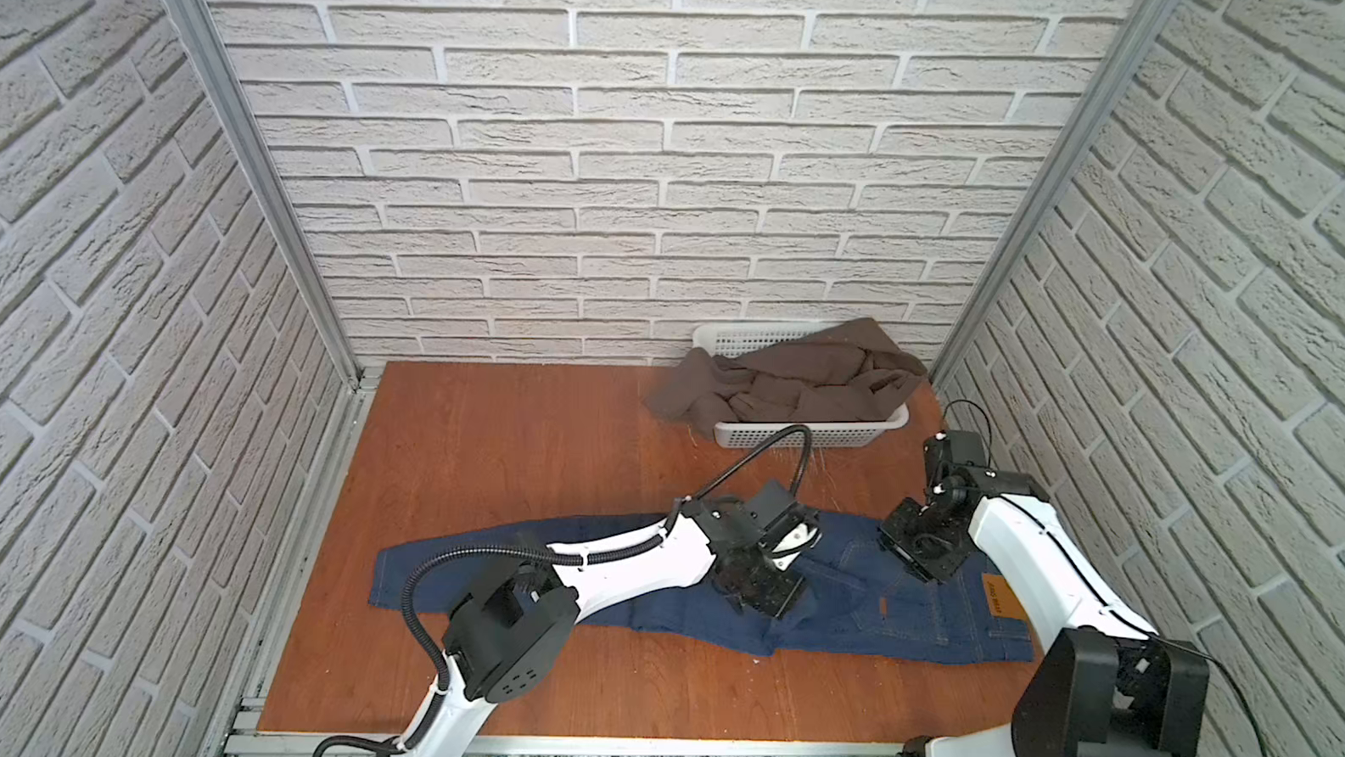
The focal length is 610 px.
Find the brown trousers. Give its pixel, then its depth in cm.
(850, 370), 115.0 cm
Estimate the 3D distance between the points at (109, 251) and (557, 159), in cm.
58.4
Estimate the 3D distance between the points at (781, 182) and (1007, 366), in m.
0.52
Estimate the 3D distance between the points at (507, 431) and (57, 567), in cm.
66.5
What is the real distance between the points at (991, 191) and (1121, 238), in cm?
21.6
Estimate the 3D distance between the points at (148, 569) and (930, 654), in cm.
102.1
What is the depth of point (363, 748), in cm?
64.6
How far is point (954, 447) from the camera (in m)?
0.71
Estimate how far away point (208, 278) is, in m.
0.83
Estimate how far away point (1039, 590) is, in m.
0.52
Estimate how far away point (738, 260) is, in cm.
109.1
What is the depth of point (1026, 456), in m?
1.02
